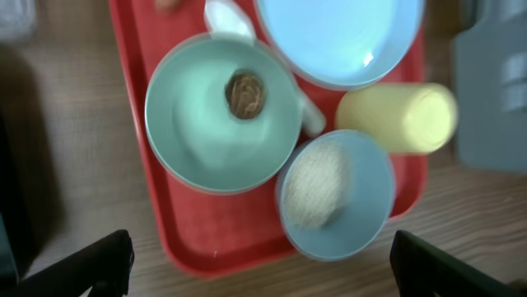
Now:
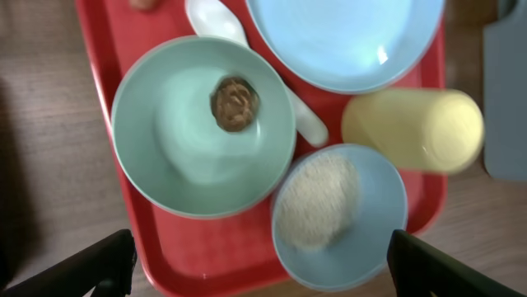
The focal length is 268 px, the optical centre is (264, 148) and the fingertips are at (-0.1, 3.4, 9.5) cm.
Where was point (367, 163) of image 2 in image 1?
[360, 149]
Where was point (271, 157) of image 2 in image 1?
[278, 143]
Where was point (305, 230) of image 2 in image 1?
[306, 209]
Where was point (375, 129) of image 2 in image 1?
[367, 118]
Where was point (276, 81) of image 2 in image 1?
[282, 77]
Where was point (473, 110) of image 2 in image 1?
[450, 99]
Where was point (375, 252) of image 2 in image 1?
[368, 227]
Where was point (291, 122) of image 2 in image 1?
[296, 112]
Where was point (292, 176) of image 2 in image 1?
[297, 160]
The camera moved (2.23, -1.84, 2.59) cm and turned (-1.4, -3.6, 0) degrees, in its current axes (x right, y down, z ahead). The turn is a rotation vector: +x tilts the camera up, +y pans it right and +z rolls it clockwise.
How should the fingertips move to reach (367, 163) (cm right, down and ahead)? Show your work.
Same point in image 1: (360, 149)
Lens distortion: small
Corrected for the turn = (360, 149) rotated by (1.4, 3.6, 0) degrees = (379, 142)
Disparity in y = 142 - 163 = -21 px
Pixels from centre = 142 - 148 = -6 px
Depth = (focal length * move down - pixels from centre * move ahead) / disparity = (268 * (-1.84) - (-6) * 2.59) / (-21) = (-493.12 - (-15.54)) / (-21) = -477.58 / (-21) = 22.7 cm
Right of the camera = (x - centre x) * depth / focal length = (367 - 264) * 22.7 / 268 = 8.7 cm
Down from the camera = (y - centre y) * depth / focal length = (163 - 148) * 22.7 / 268 = 1.3 cm
Offset = (right, down, depth) - fingertips = (8.7, 1.3, 22.7) - (-0.1, 3.4, 9.5) = (8.8, -2.1, 13.2) cm
Between the fingers? no
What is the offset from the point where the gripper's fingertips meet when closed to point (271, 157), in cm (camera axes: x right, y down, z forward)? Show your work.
Same point in image 1: (278, 143)
Lens distortion: small
Corrected for the turn = (278, 143) rotated by (1.4, 3.6, 0) degrees = (295, 136)
Disparity in x = 295 - 271 = 24 px
Pixels from centre = 295 - 264 = 31 px
Depth = (focal length * move right - pixels from centre * move ahead) / disparity = (268 * 2.23 - 31 * 2.59) / 24 = (597.64 - 80.29) / 24 = 517.35 / 24 = 21.6 cm
Right of the camera = (x - centre x) * depth / focal length = (271 - 264) * 21.6 / 268 = 0.6 cm
Down from the camera = (y - centre y) * depth / focal length = (157 - 148) * 21.6 / 268 = 0.7 cm
Offset = (right, down, depth) - fingertips = (0.6, 0.7, 21.6) - (-0.1, 3.4, 9.5) = (0.7, -2.7, 12.1) cm
Between the fingers? no
